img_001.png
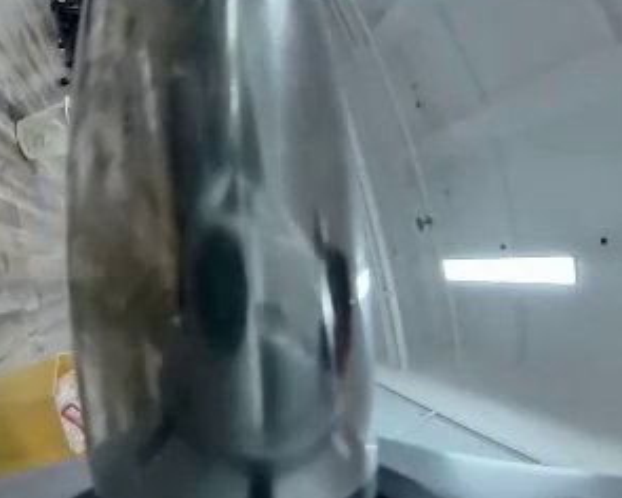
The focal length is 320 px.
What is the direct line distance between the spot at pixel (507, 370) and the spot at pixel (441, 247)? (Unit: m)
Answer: Approximately 1.57 m
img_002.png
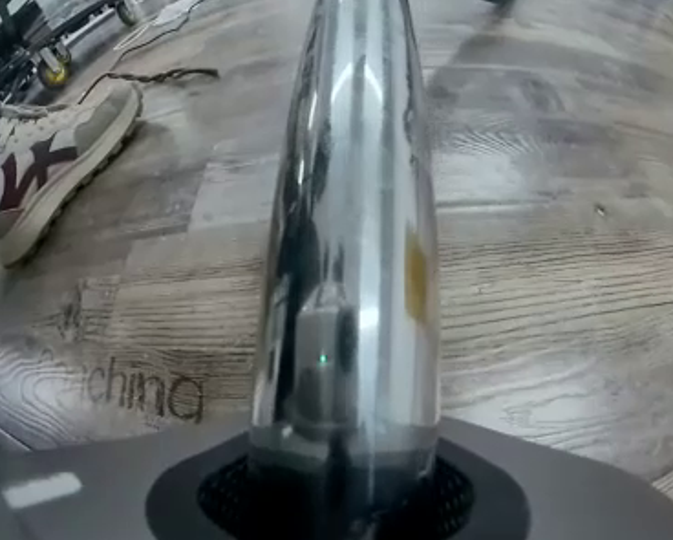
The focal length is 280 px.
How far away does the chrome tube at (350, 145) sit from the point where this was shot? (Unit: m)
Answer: Approximately 0.08 m
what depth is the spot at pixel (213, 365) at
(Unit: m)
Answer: Approximately 0.16 m
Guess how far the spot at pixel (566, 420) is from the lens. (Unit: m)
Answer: Approximately 0.11 m
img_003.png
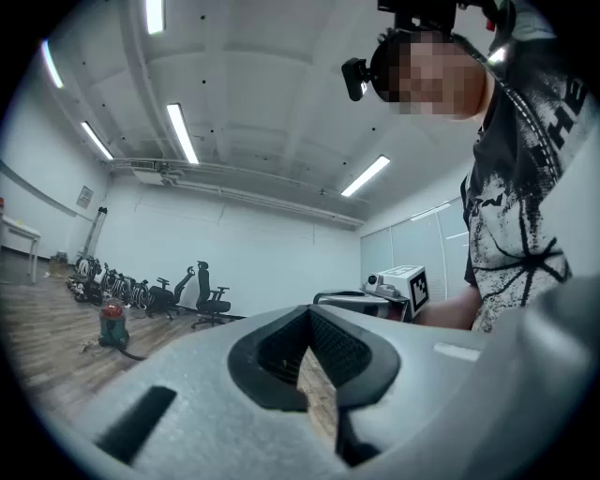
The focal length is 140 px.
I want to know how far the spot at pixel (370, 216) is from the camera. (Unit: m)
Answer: Approximately 3.68 m
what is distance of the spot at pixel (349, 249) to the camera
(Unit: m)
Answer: Approximately 4.00 m
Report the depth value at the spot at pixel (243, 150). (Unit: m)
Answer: Approximately 2.88 m
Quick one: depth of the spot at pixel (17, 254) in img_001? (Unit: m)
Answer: Approximately 0.71 m
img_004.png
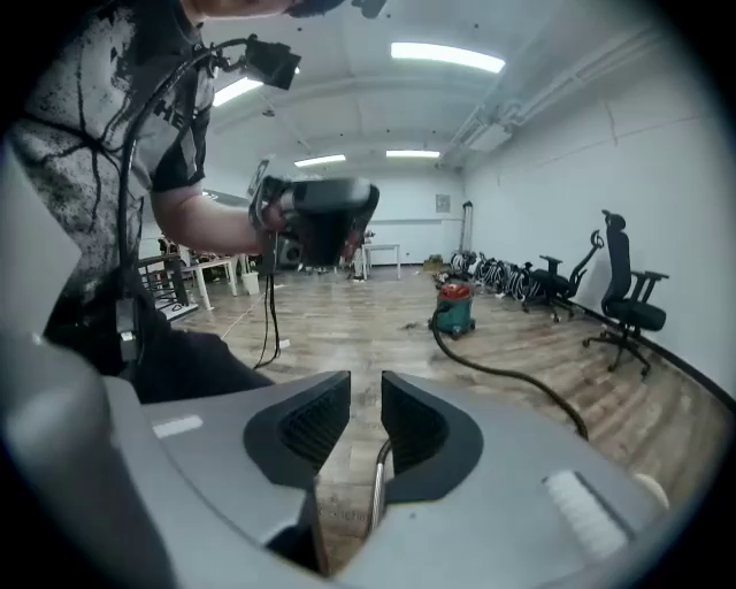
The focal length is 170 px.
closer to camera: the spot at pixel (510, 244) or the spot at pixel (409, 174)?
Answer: The spot at pixel (510, 244)
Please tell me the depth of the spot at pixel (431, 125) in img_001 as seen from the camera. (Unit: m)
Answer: Approximately 3.91 m
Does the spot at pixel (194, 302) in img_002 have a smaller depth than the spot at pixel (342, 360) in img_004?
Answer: Yes
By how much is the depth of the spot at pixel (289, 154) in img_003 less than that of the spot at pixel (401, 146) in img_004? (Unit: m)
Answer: 0.70 m
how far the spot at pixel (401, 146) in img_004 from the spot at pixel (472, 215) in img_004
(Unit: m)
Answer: Approximately 2.62 m
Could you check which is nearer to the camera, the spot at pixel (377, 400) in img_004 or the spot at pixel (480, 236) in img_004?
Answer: The spot at pixel (377, 400) in img_004
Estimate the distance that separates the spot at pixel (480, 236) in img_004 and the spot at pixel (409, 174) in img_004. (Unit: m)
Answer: Approximately 2.61 m
